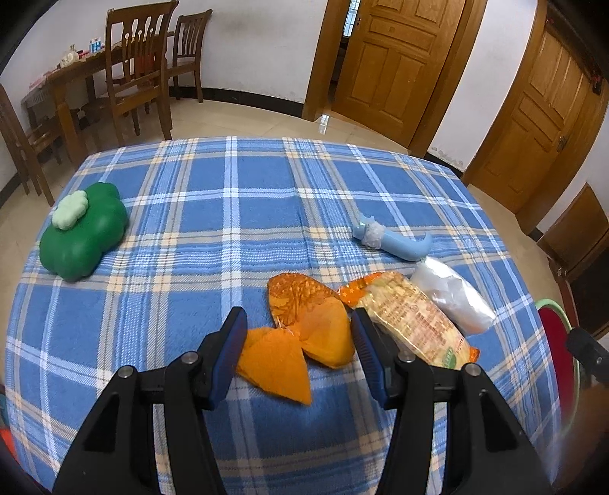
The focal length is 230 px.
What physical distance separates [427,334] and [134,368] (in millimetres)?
148

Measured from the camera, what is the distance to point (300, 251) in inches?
6.58

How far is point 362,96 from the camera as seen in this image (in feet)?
5.32

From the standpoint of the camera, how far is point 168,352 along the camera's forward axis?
109 mm

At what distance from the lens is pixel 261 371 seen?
0.336 ft

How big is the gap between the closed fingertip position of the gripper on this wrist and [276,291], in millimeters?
19

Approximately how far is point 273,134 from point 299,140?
1.33m

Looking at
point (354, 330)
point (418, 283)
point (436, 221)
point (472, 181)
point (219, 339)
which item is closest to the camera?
point (219, 339)

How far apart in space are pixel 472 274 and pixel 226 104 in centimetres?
215.4

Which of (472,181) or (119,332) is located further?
(472,181)

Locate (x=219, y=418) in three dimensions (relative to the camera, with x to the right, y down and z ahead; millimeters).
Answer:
(-43, 87, 94)

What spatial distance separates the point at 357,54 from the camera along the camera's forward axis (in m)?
1.37

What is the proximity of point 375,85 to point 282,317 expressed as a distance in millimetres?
2051

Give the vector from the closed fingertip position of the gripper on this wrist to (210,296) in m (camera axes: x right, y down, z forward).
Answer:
(-0.056, -0.008, 0.005)

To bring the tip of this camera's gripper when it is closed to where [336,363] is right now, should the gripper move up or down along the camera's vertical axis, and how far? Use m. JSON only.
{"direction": "down", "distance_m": 0.023}

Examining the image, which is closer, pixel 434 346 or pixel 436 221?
pixel 434 346

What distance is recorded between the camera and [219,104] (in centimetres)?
167.3

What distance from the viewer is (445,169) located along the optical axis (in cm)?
31.6

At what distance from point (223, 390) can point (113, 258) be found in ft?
0.44

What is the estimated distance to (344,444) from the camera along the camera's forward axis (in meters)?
0.09

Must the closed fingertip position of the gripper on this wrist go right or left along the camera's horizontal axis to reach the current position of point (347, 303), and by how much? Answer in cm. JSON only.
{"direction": "right", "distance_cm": 2.7}

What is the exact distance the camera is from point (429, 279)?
0.14 meters

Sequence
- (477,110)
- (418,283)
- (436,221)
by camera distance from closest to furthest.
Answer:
(418,283) < (436,221) < (477,110)

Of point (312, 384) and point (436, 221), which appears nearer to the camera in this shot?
point (312, 384)

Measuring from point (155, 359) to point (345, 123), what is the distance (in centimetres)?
203.5

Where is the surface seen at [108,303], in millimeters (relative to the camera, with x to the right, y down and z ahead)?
(-130, 34, 115)

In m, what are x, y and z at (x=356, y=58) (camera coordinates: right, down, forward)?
(0.448, -1.599, 1.402)
